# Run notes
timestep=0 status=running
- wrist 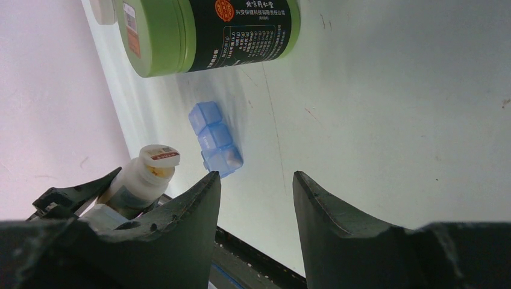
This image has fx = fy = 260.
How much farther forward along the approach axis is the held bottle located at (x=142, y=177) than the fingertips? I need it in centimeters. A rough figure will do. 6 centimetres
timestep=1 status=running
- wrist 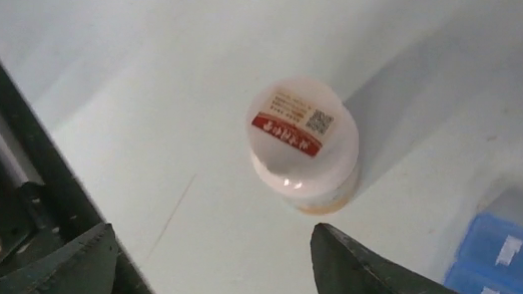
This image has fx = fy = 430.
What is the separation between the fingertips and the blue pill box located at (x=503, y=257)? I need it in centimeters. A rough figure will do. 16 centimetres
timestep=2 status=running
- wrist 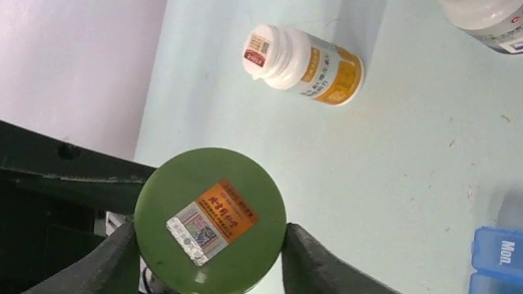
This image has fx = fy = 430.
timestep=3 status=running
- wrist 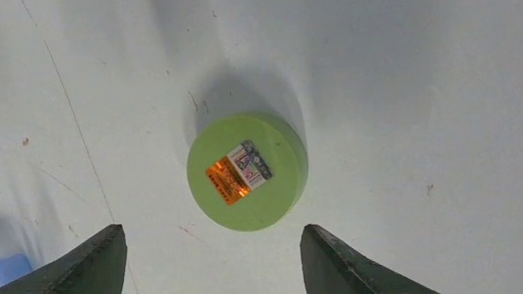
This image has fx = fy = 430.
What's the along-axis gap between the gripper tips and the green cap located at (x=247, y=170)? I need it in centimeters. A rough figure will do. 3 centimetres
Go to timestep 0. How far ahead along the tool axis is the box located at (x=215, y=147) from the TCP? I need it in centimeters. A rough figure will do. 10 centimetres
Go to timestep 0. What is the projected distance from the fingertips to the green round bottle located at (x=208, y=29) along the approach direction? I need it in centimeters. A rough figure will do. 5 centimetres
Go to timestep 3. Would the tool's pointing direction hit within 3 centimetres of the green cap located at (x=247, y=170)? Yep
